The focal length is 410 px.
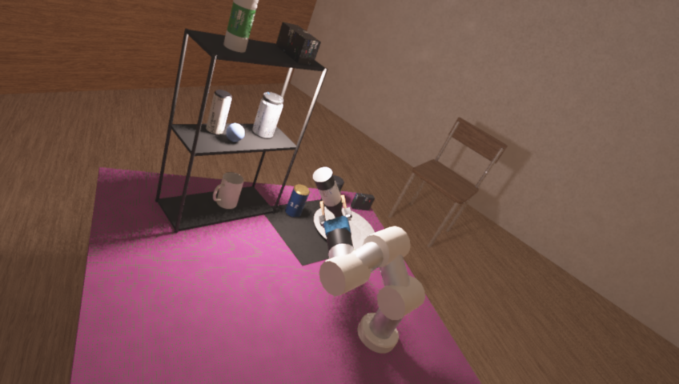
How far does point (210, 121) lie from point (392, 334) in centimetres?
87.5

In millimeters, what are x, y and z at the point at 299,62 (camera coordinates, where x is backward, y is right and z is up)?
(-1227, -122, 389)

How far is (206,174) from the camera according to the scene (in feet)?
9.165

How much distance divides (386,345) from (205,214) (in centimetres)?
74.9

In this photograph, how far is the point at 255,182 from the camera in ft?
5.426

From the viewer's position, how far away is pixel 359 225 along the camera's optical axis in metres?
1.731

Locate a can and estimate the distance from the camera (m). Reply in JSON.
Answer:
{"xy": [218, 112], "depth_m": 1.255}

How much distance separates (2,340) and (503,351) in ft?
8.055

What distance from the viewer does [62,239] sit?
6.385 ft

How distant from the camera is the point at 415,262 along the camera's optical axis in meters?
2.852

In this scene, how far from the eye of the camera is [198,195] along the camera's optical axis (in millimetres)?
1493

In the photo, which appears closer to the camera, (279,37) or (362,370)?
(362,370)

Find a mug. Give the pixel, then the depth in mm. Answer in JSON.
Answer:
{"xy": [229, 190], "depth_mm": 1450}

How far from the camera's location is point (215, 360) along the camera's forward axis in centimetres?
102.4

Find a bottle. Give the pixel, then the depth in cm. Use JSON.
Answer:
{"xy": [328, 190], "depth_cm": 125.0}

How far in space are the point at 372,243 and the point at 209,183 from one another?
2.522 ft

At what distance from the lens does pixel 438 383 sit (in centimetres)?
122.2

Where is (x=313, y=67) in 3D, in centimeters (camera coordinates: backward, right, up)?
(-125.6, -8.0, 38.4)

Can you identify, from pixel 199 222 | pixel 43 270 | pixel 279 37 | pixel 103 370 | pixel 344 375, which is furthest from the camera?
pixel 43 270

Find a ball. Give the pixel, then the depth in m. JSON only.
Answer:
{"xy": [235, 132], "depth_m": 1.270}

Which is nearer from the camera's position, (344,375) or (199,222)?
(344,375)
